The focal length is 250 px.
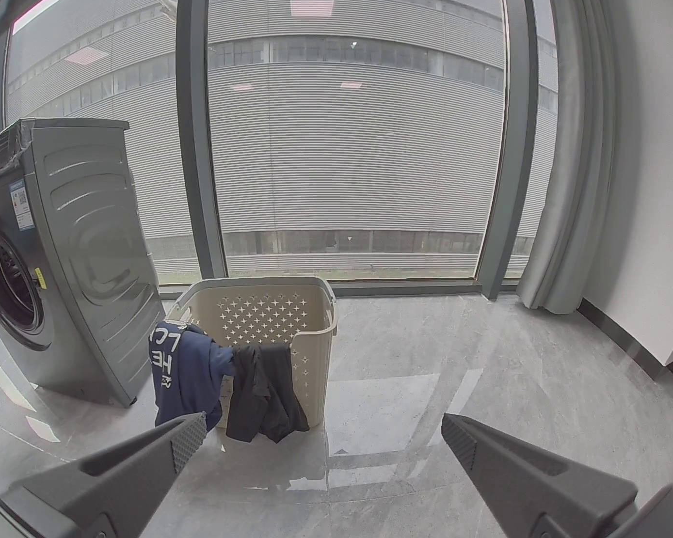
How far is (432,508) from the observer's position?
0.412 meters

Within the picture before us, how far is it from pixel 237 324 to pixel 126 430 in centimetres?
49.2

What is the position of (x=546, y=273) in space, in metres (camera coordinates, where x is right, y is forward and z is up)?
(1.101, 1.109, -0.002)

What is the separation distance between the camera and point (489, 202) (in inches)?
50.64

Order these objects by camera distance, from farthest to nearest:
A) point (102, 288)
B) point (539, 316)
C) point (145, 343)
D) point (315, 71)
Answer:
point (539, 316) → point (315, 71) → point (145, 343) → point (102, 288)

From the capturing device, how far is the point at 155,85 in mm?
824

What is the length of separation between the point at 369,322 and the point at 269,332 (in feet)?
1.686

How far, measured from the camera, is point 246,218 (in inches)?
46.29

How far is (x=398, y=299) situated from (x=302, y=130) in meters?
0.946

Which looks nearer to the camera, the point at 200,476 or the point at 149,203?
the point at 200,476

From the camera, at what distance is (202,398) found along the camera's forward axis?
1.378ft

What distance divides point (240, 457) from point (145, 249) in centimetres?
74.0

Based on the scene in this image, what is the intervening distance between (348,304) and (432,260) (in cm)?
55.7

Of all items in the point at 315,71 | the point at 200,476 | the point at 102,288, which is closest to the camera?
the point at 200,476

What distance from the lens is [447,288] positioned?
1386 mm

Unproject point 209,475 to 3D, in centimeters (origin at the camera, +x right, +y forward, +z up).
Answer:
(-30.5, 45.1, -50.4)

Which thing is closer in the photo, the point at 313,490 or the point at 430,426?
the point at 313,490

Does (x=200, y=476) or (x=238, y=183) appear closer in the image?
(x=200, y=476)

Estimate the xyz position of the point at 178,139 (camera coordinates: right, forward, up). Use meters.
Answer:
(-0.703, 0.951, 0.606)

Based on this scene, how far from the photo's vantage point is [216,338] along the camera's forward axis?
0.697 meters

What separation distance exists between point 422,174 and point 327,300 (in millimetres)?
905

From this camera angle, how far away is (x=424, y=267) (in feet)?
4.629

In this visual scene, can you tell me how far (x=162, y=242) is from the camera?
1143 mm
